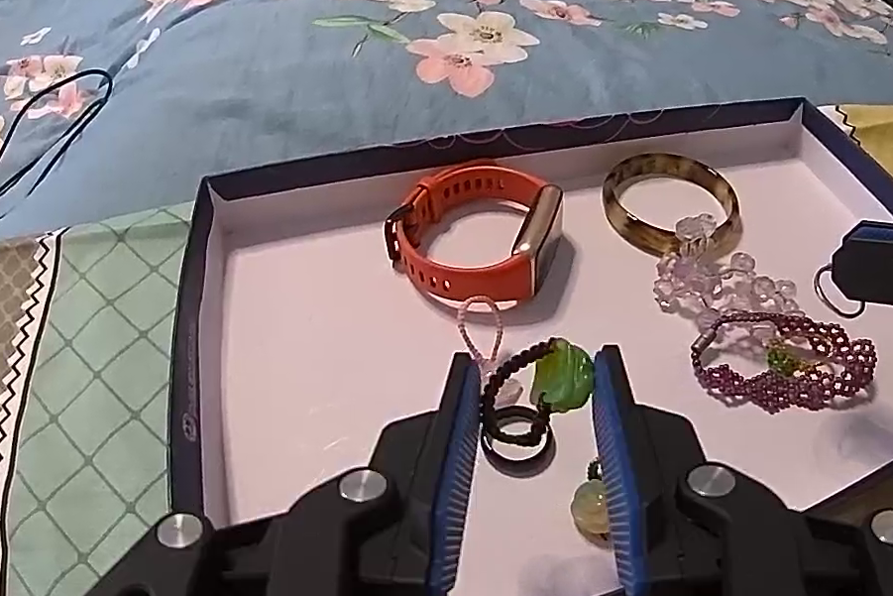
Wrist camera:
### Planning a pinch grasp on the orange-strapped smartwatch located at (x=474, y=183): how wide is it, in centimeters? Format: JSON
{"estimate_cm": 6.6}

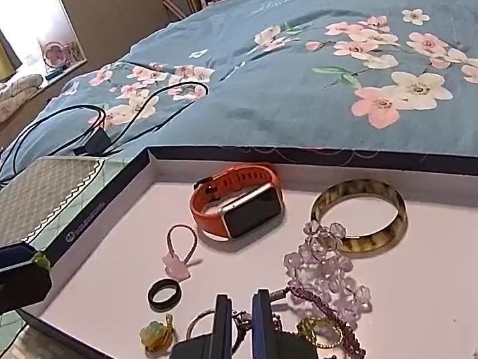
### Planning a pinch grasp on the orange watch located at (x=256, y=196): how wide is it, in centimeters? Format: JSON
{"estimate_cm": 6.3}

